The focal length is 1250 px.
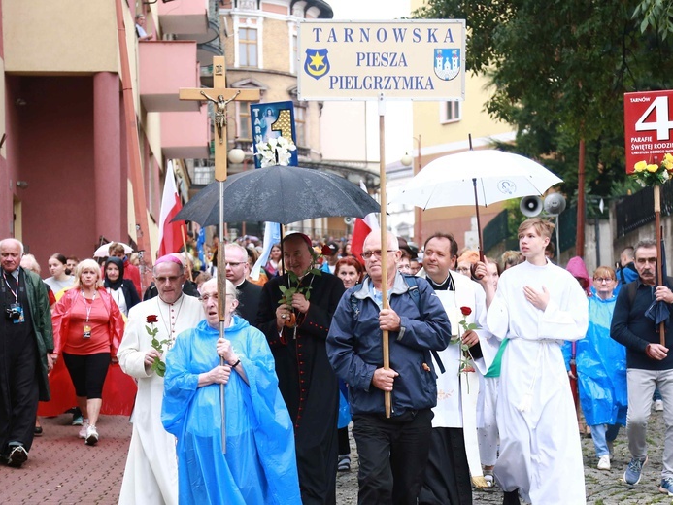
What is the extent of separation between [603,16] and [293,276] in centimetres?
1090

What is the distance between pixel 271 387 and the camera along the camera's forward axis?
723cm

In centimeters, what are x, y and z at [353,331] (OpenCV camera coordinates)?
(10, 47, 744)

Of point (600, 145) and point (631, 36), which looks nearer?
point (631, 36)

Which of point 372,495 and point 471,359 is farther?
point 471,359

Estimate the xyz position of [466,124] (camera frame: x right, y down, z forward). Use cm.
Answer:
(627, -616, 6003)

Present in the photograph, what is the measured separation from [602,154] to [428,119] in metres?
35.8

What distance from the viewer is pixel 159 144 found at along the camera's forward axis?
32.8 metres

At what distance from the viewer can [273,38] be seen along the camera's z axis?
7608cm

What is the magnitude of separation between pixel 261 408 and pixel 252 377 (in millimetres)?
188

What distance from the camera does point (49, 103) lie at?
2317cm

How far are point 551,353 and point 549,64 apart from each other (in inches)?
494

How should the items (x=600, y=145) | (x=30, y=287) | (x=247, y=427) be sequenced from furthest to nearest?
(x=600, y=145) → (x=30, y=287) → (x=247, y=427)

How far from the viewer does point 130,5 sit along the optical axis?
81.7 feet

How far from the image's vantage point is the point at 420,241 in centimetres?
6448

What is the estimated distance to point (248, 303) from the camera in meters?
9.39

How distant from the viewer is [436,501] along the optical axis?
807 cm

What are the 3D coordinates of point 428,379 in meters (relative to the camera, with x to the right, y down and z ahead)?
(0.55, 0.76, 7.43)

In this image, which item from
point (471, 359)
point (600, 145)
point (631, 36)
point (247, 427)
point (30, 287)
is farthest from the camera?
point (600, 145)

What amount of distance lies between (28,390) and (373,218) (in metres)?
3.99

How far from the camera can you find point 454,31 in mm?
7868

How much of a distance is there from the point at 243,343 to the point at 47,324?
5336 millimetres

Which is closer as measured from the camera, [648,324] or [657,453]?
[648,324]
